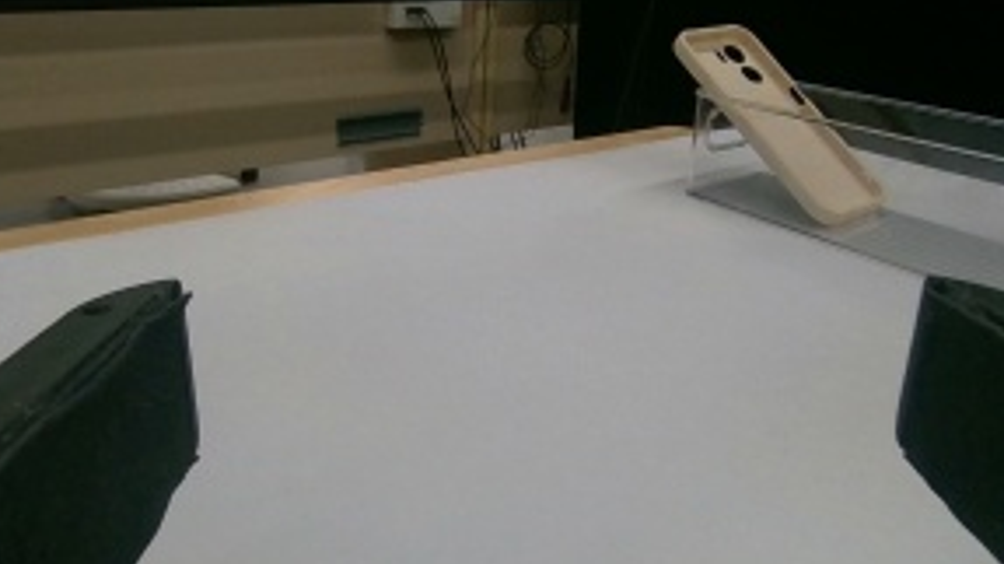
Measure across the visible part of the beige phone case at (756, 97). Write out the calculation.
Actual size ≈ 17.3 cm
Edges: (694, 29), (864, 216)
Size in the image = √((864 - 694)² + (216 - 29)²) = 253 px
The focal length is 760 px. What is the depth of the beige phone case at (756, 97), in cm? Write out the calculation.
Distance = focal length · actual size / size in the image = 760 · 17.3 / 253 = 52.0 cm
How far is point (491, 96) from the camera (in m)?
1.844
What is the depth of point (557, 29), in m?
1.878
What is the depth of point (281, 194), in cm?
58.0
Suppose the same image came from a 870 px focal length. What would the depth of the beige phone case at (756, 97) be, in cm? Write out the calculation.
Distance = focal length · actual size / size in the image = 870 · 17.3 / 253 = 59.5 cm
